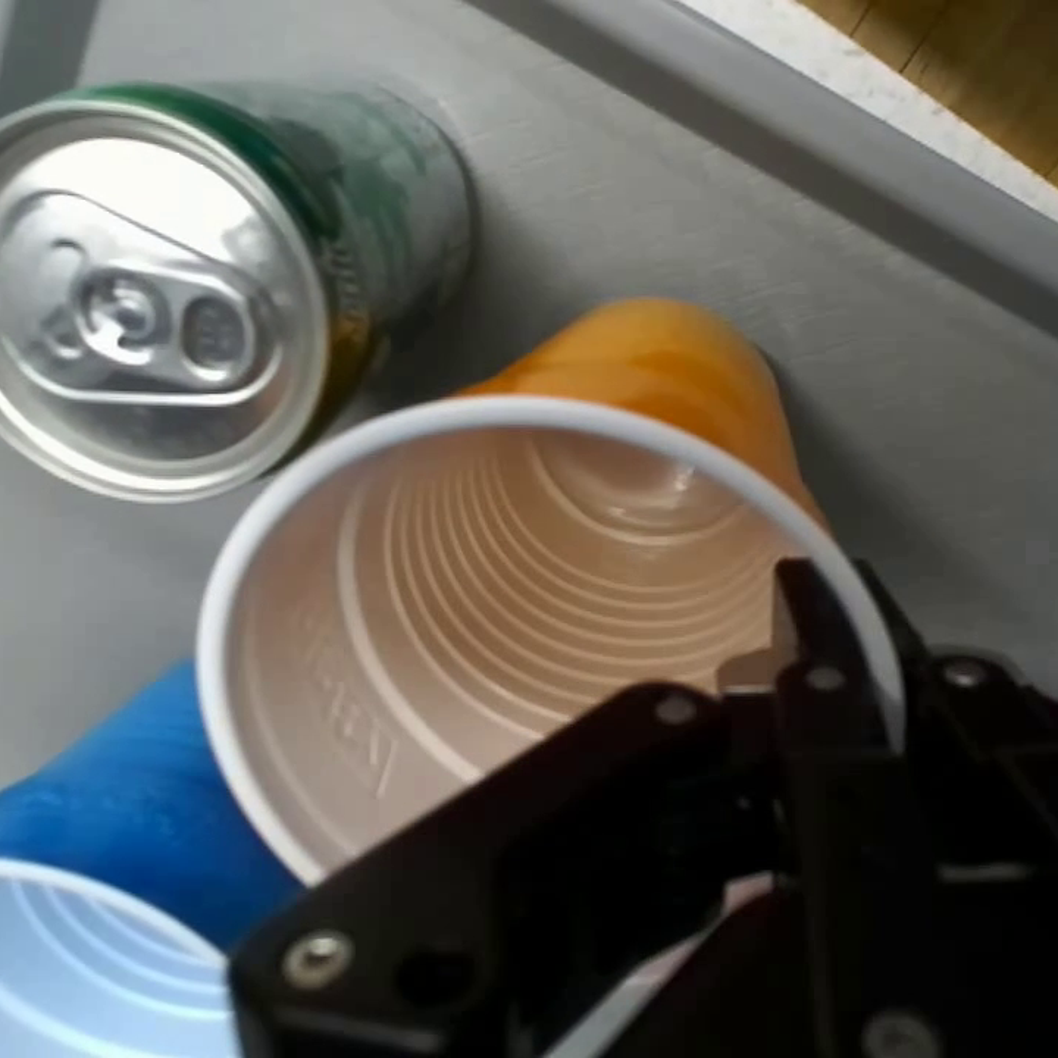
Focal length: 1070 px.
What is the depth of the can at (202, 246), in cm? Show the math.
Real size: about 5.6 cm
Edge pixels: (202, 85), (202, 497)
Size in the image = 497 - 85 = 412 px
Depth = focal length * real size / size in the image = 1070 * 5.6 / 412 = 14.5 cm
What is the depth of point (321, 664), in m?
0.17
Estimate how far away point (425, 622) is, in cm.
19.6
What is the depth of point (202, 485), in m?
0.15
